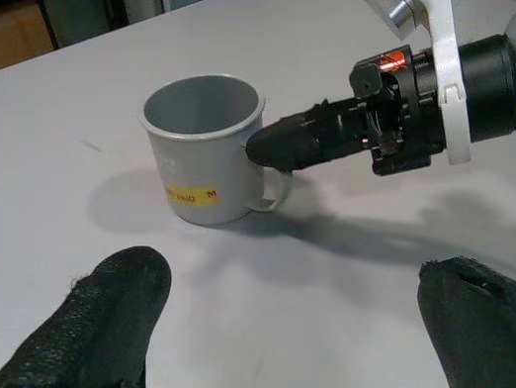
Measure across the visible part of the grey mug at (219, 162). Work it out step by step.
Physical size ≈ 10.9 cm
Edges: (192, 77), (237, 219)
Apparent size = sqrt((237 - 192)^2 + (219 - 77)^2) = 149 px
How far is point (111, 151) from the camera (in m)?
0.386
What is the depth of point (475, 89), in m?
0.189
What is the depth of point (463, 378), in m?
0.083
